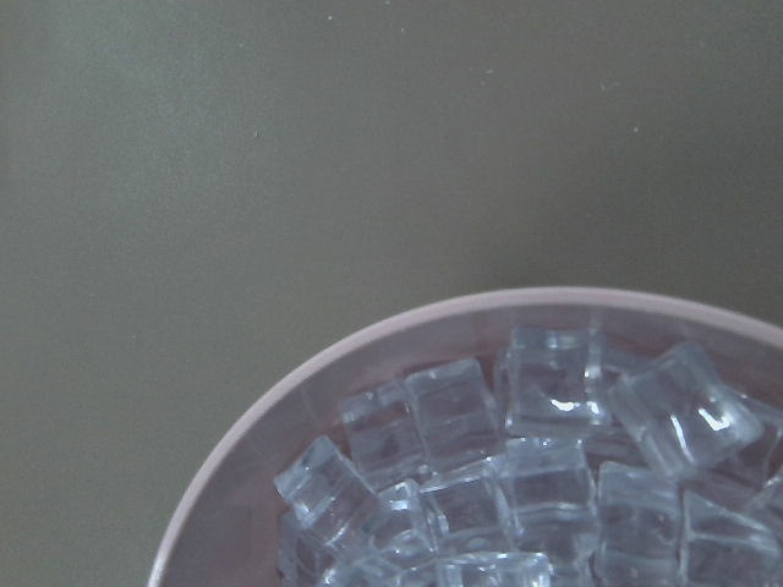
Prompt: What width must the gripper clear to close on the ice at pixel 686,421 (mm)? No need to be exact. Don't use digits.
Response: twenty-three millimetres

